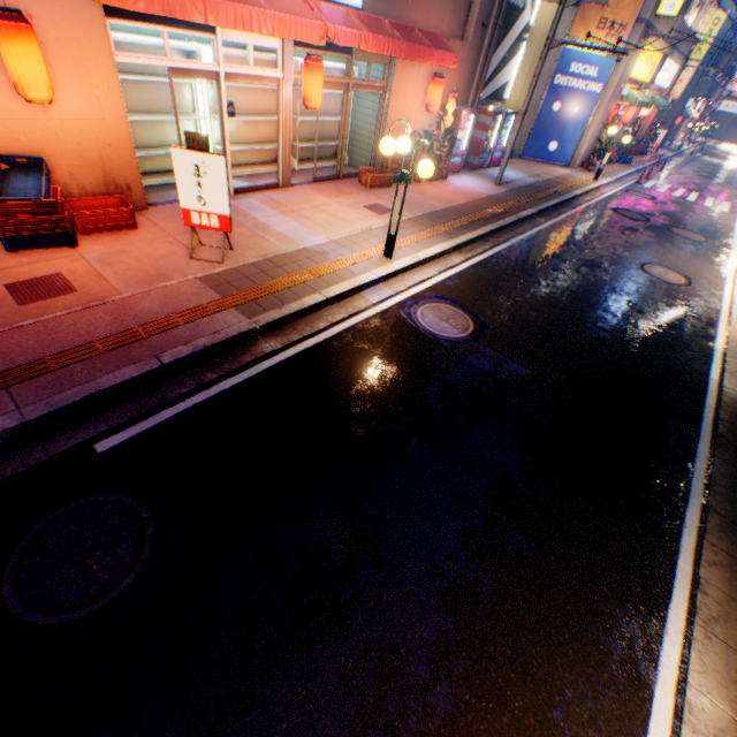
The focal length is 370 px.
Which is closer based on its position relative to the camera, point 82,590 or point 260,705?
point 260,705

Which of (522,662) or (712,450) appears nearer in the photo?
(522,662)

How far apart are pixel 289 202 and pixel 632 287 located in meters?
8.95

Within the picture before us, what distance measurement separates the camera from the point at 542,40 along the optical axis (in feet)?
53.1

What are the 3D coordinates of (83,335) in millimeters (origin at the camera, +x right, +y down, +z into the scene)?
(-3629, -418, 4691)

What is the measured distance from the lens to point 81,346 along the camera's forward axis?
14.9 ft

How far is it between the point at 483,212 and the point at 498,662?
11.2 meters

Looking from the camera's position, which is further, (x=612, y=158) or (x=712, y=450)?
(x=612, y=158)

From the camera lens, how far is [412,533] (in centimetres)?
368

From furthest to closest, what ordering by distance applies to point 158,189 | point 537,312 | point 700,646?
point 158,189 > point 537,312 > point 700,646

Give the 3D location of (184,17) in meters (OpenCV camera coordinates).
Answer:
(-2.85, -5.43, 5.71)

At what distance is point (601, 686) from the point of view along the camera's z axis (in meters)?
2.98

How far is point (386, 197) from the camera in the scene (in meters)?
10.9

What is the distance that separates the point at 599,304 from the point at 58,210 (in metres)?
10.4

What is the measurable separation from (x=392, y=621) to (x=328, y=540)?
2.81 feet

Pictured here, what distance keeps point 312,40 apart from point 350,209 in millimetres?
3365

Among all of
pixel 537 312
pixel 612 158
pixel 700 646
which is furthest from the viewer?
pixel 612 158

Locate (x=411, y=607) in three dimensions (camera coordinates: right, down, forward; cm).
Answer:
(37, 207, 319)

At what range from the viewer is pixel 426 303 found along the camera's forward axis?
709cm

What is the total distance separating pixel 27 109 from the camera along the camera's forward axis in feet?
18.6

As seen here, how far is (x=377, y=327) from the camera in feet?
20.4

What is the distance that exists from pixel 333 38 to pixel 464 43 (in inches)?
289

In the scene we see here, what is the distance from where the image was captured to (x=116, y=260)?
6.09 m
